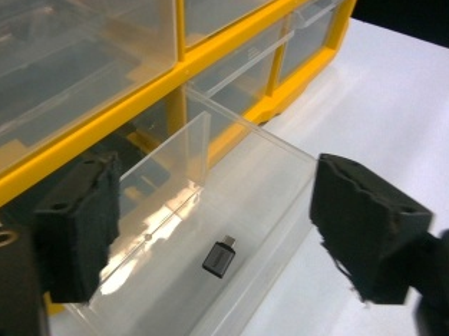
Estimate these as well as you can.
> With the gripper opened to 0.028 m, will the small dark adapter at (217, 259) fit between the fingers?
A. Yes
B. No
A
